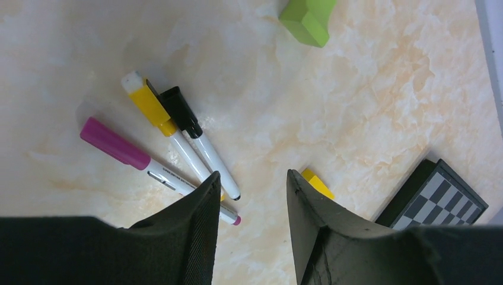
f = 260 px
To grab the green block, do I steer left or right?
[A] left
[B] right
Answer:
[B]
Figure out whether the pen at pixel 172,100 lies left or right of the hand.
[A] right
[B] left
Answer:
[B]
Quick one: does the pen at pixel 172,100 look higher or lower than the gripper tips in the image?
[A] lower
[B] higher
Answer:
[B]
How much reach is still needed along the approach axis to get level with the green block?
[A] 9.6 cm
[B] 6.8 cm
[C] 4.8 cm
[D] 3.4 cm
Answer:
[B]
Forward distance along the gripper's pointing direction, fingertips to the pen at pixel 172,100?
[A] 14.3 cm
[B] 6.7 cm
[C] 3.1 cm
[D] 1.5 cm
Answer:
[C]
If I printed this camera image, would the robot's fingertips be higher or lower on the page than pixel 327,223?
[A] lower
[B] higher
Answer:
[B]
